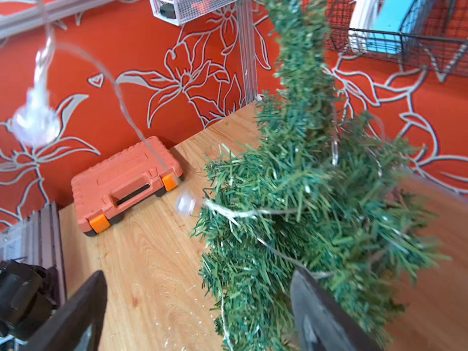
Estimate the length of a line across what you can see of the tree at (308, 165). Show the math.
Real size ≈ 17.1 cm
Edge pixels: (207, 190), (406, 142)
Size in pixels = √((406 − 207)² + (190 − 142)²) = 205 px
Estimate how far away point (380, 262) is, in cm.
16.0
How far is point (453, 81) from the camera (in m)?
0.423
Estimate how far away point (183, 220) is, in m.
0.564
